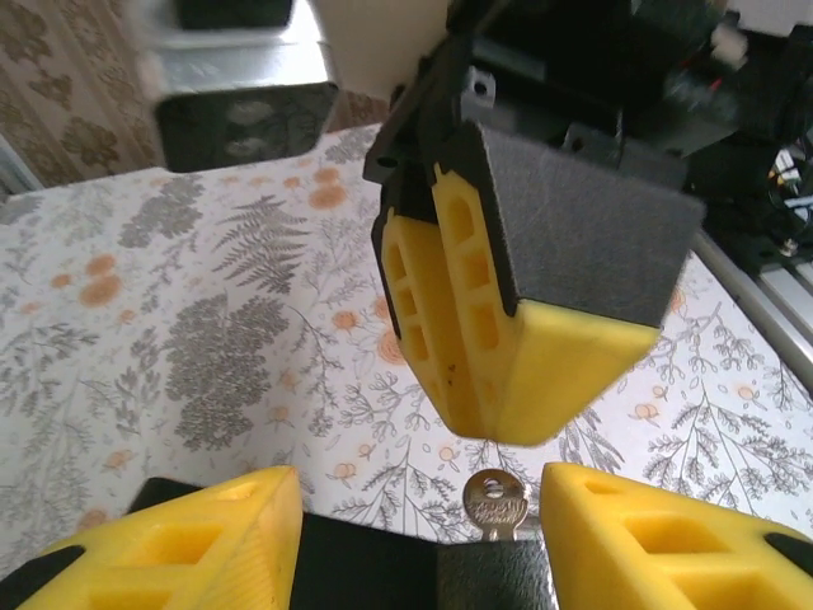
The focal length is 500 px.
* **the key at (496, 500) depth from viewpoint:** 0.121 m
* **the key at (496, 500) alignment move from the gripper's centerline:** 0.019 m right; 0.024 m down
